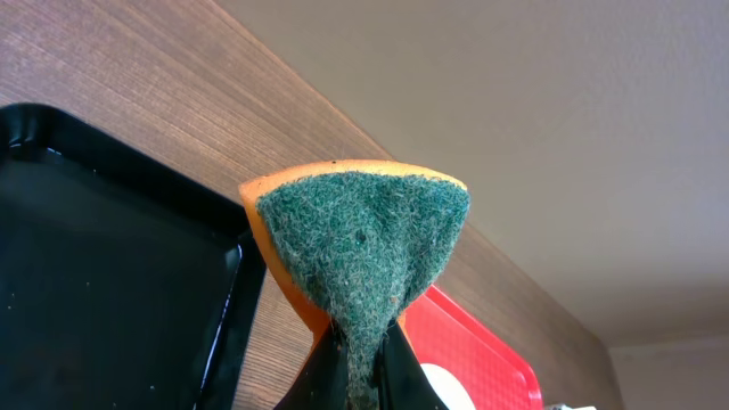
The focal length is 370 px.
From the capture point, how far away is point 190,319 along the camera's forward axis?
27.2 centimetres

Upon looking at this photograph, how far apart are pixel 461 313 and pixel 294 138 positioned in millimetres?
331

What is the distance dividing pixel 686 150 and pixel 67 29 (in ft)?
2.356

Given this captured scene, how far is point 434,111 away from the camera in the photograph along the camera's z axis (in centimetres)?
50.6

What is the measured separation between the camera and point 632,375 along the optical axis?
100.6cm

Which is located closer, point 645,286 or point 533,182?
point 533,182

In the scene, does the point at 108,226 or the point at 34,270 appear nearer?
the point at 34,270

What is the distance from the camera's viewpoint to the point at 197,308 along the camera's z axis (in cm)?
27.8

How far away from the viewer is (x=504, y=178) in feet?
1.936

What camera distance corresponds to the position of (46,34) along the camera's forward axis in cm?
27.6

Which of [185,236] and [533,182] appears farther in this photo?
[533,182]

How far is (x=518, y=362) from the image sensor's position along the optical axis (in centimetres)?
59.7

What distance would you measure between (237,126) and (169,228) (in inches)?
5.27

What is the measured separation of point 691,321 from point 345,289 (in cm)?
119.3

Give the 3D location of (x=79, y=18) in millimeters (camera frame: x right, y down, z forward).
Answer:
(-233, -153, 298)

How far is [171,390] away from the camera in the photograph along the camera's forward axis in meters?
0.246

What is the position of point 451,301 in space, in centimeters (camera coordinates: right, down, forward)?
(11.9, 13.2, 51.1)

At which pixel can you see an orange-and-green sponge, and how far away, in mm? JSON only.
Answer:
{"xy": [365, 238], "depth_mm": 82}
